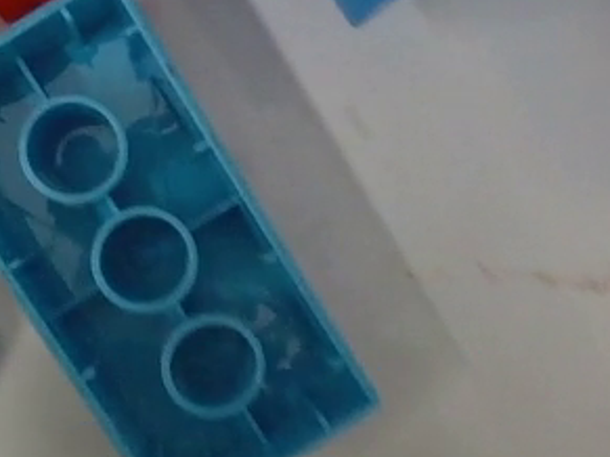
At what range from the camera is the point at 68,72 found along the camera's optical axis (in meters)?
0.11

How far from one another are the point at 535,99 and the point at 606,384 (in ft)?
0.16

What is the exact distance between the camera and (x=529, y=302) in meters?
0.13

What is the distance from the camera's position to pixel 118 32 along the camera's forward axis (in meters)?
0.11

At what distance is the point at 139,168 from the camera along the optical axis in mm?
108

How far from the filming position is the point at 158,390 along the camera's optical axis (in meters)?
0.11

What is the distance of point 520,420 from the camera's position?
5.26 inches

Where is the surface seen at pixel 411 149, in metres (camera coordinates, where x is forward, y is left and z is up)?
(0.129, -0.016, 0.012)

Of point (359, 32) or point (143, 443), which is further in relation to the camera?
point (359, 32)

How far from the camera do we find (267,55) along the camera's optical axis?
12.5 cm

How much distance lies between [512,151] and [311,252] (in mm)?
35

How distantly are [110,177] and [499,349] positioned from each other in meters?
0.07

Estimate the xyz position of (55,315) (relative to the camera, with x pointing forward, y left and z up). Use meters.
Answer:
(0.102, 0.032, -0.011)

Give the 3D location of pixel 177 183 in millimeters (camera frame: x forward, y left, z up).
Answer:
(108, 17, 6)

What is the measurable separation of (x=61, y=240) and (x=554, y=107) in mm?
78

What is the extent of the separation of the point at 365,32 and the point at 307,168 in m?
0.02

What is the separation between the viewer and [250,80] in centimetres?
12.4

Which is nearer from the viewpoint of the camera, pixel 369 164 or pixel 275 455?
pixel 275 455

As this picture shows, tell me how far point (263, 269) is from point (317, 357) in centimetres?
1.4

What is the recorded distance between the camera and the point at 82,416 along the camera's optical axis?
121 millimetres

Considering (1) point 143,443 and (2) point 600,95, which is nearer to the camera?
(1) point 143,443
